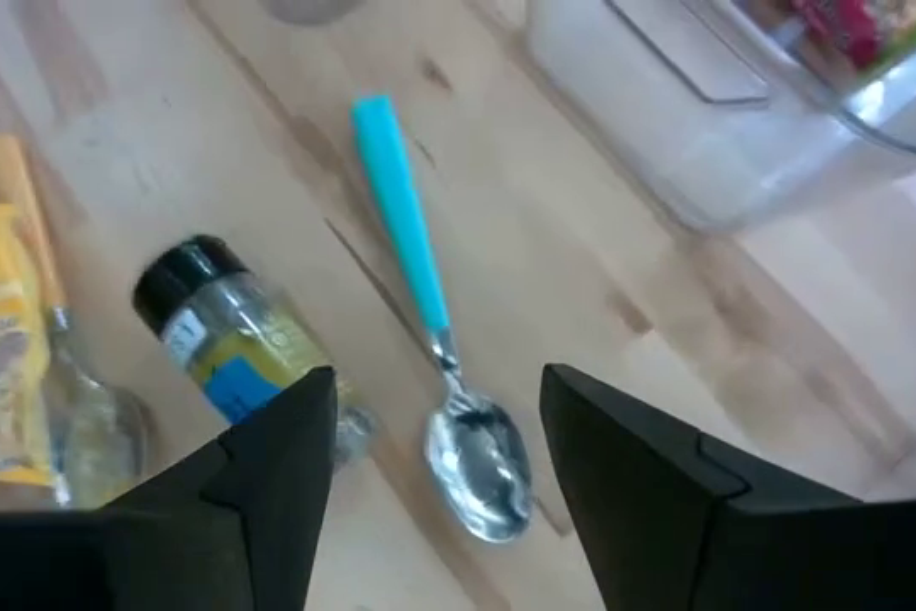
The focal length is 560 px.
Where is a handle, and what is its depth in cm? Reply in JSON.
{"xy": [380, 143], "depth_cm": 24.5}
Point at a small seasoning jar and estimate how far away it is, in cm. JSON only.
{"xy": [241, 347], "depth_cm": 19.6}
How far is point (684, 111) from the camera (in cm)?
19.7
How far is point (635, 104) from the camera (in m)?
0.226
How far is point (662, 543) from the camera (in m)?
0.074
